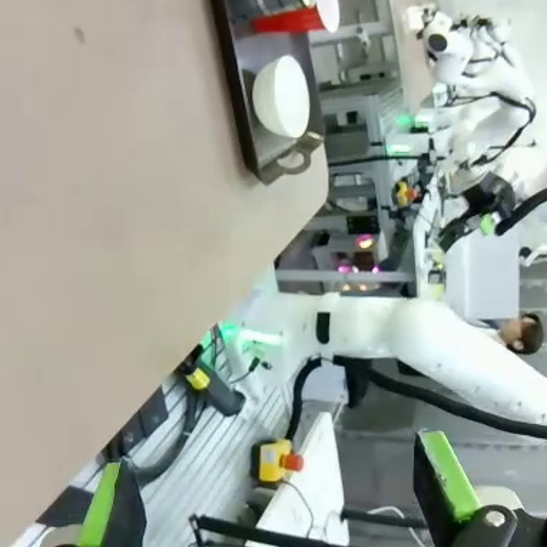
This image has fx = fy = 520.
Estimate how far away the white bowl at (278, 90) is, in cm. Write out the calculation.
Physical size: about 10.7 cm
Edge pixels: (280, 57), (280, 135)
Size in pixels = 135 - 57 = 78 px
Distance = focal length * physical size / size in pixels = 520 * 10.7 / 78 = 71.3 cm
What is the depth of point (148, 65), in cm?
50.9
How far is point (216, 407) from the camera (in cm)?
85.7
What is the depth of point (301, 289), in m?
3.279
